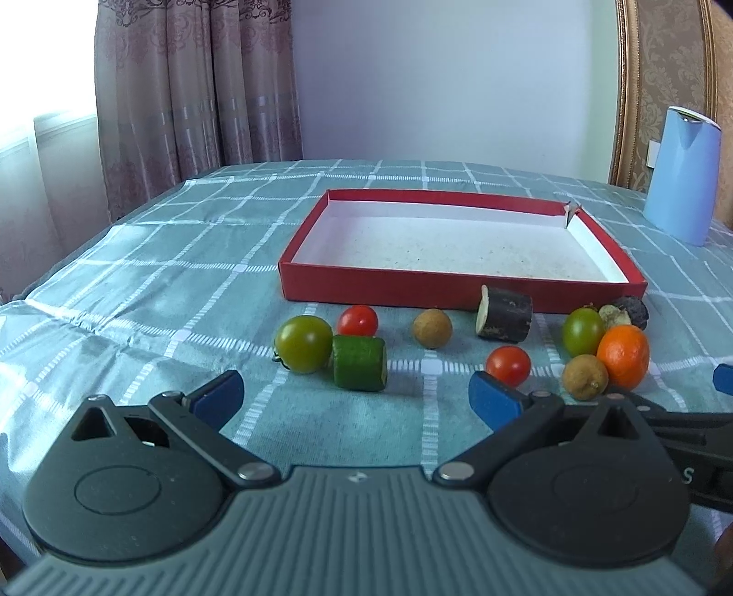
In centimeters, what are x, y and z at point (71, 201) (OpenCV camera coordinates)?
(-76.1, -23.9, 64.5)

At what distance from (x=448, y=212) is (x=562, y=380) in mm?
266

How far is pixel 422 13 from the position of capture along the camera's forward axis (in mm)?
894

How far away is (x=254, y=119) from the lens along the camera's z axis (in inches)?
45.73

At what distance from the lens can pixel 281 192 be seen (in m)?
0.519

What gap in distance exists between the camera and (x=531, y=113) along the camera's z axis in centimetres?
94.1

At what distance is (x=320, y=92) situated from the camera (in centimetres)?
121.0

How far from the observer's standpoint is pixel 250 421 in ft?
0.555

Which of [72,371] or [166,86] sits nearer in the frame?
[72,371]

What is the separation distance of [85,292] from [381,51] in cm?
121.4

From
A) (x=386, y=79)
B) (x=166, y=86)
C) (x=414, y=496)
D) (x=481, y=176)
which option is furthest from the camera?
(x=386, y=79)

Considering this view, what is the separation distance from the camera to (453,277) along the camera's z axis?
0.234 meters

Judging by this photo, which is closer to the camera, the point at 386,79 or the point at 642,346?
the point at 642,346

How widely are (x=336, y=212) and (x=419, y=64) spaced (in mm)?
959

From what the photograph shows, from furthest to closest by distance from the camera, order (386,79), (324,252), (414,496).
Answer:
(386,79), (324,252), (414,496)

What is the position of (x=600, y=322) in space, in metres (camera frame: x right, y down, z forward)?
(0.165, 0.021, 0.189)

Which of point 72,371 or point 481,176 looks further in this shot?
point 481,176

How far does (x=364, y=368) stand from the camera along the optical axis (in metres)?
0.179

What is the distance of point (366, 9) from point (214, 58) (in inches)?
23.05

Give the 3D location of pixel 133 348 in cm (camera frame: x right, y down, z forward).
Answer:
(-17.1, 4.4, 21.7)

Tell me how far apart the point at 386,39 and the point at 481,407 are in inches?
51.23

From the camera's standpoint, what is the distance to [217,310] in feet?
0.857

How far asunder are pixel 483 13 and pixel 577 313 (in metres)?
1.166
